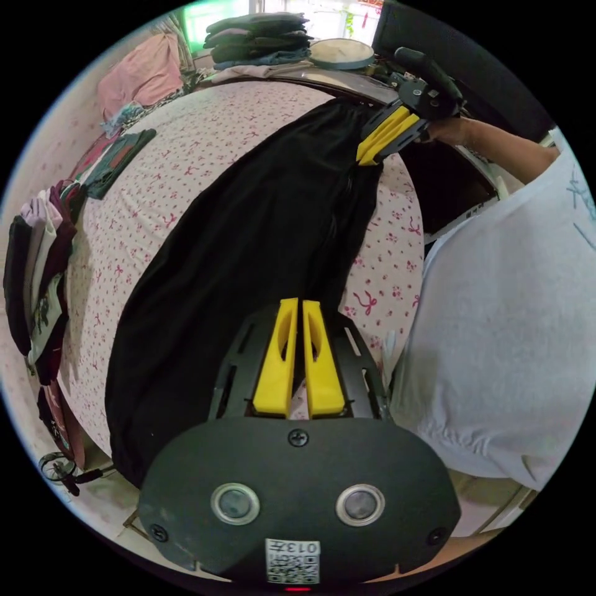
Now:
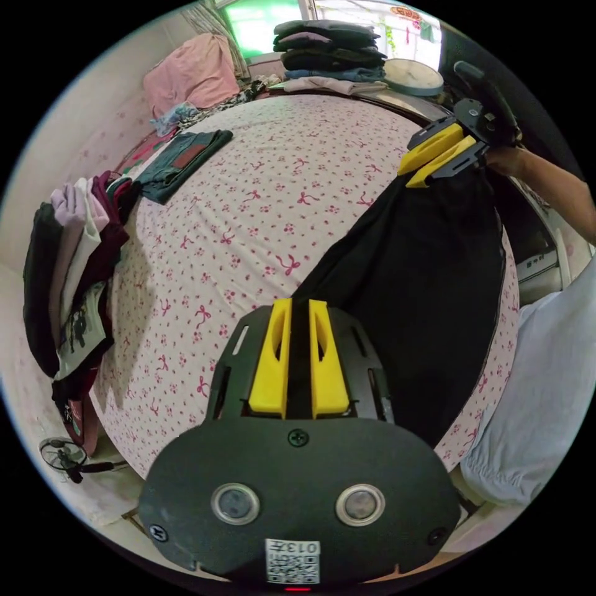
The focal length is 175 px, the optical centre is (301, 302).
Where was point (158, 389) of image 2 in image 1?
[95, 344]
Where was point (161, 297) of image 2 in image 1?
[96, 269]
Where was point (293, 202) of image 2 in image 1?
[181, 176]
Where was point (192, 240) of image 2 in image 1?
[116, 221]
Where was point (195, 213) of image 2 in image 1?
[120, 200]
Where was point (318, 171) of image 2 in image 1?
[205, 147]
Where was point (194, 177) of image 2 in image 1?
[123, 173]
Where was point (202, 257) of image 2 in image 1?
[121, 231]
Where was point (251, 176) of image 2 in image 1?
[159, 163]
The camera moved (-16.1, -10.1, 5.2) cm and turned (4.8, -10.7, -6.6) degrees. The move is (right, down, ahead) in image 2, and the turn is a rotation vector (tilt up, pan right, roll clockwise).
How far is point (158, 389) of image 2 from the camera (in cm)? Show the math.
In image 1: (95, 344)
Lens distortion: too large to triangulate
Depth by eye ≈ 24.3 cm
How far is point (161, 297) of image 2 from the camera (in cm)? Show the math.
In image 1: (96, 269)
Lens distortion: too large to triangulate
Depth by eye ≈ 27.9 cm
